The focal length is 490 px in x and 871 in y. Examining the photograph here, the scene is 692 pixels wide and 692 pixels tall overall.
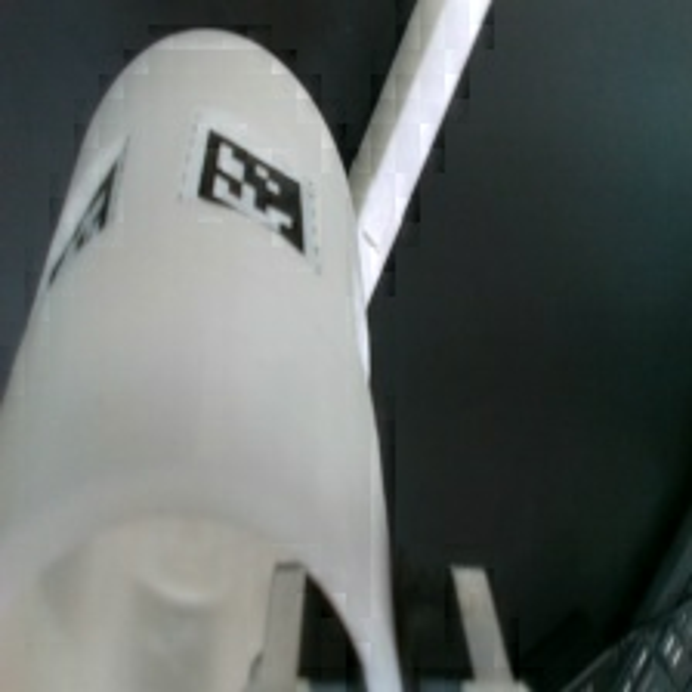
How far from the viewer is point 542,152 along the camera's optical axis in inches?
11.96

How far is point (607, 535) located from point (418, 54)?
29.3cm

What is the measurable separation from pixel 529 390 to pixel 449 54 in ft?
0.535

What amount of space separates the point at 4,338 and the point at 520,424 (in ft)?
1.013

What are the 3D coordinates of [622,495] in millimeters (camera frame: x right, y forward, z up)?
(220, 397, -71)

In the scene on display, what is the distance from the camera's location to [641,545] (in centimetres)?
42.0

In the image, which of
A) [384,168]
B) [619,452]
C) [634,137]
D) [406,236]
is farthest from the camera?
[619,452]

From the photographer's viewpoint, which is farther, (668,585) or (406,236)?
(668,585)

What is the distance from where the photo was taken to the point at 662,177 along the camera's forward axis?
337 millimetres

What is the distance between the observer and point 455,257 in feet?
0.987

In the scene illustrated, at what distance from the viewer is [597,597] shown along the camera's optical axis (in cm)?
41.8

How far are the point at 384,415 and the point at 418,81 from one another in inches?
4.74

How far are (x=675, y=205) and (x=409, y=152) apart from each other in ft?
0.735

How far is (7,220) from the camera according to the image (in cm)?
21.9

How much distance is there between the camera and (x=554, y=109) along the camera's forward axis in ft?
0.984

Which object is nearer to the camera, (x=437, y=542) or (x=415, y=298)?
(x=415, y=298)

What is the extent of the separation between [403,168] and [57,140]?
16.0 centimetres

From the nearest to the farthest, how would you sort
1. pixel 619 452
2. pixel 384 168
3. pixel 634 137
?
pixel 384 168, pixel 634 137, pixel 619 452

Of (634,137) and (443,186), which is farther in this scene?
(634,137)

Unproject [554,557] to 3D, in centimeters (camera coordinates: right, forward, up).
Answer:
(16.2, 38.9, -9.7)

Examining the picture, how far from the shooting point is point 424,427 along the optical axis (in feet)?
1.056

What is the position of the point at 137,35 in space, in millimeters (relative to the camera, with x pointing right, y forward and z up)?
(-96, 221, 77)

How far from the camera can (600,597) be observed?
419 mm
